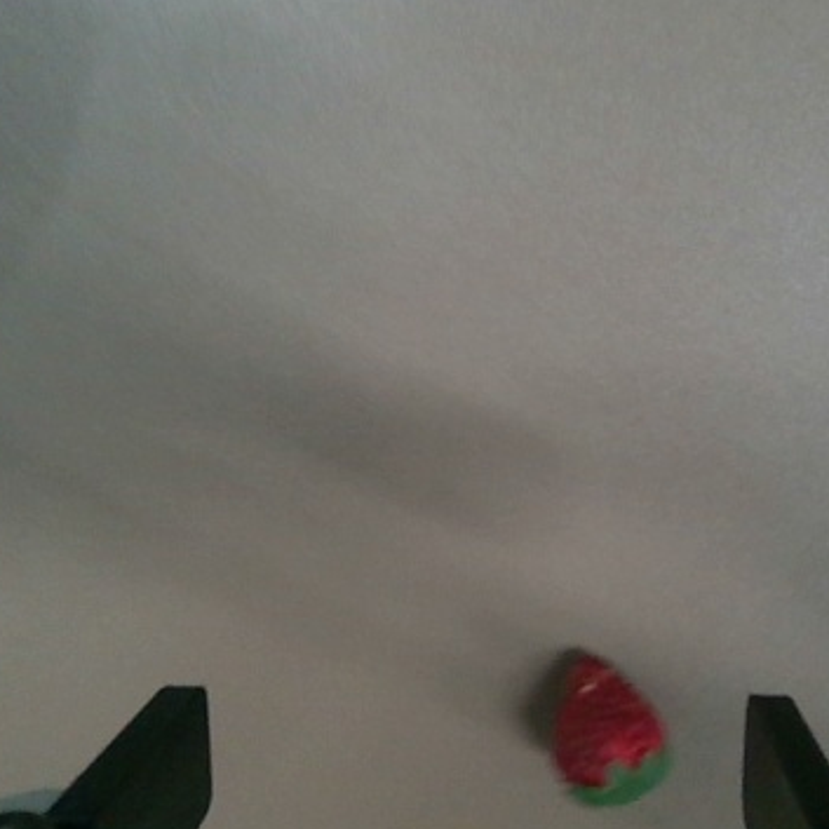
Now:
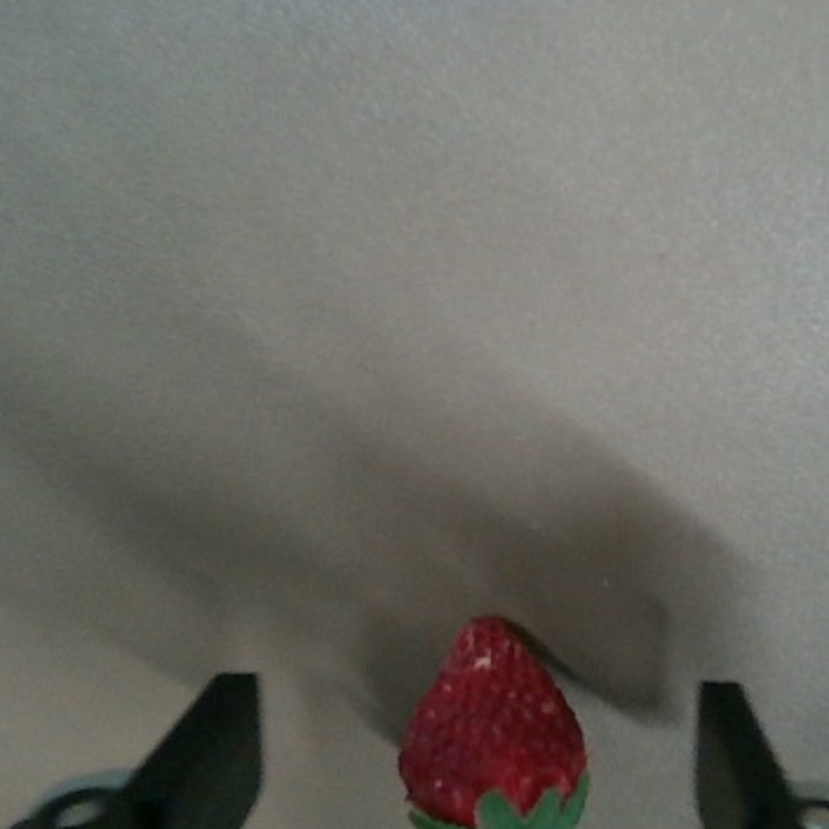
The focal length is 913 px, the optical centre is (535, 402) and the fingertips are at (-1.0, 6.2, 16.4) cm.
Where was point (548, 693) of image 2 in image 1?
[633, 697]
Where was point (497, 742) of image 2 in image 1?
[610, 733]
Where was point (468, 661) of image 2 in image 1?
[581, 687]
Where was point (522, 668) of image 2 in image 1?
[614, 685]
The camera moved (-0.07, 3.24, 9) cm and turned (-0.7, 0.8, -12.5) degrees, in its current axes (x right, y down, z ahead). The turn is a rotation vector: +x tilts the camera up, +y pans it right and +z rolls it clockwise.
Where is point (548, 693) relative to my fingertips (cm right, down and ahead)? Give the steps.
Same point in image 1: (633, 697)
Lens distortion: too large to triangulate
Estimated depth ≈ 14.5 cm
Right of the camera = (x − centre x) × depth / focal length = (548 − 535) × 14.5 / 913 = 0.2 cm
Down from the camera = (y − centre y) × depth / focal length = (693 − 402) × 14.5 / 913 = 4.6 cm
Offset = (right, down, depth) − fingertips = (0.2, 4.6, 14.5) − (-1.0, 6.2, 16.4) = (1.2, -1.6, -1.9) cm
Between the fingers? maybe
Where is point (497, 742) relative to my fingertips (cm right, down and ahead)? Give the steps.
Same point in image 1: (610, 733)
Lens distortion: too large to triangulate
Estimated depth ≈ 13.5 cm
Right of the camera = (x − centre x) × depth / focal length = (497 − 535) × 13.5 / 913 = -0.6 cm
Down from the camera = (y − centre y) × depth / focal length = (742 − 402) × 13.5 / 913 = 5.0 cm
Offset = (right, down, depth) − fingertips = (-0.6, 5.0, 13.5) − (-1.0, 6.2, 16.4) = (0.4, -1.2, -2.9) cm
Between the fingers? maybe
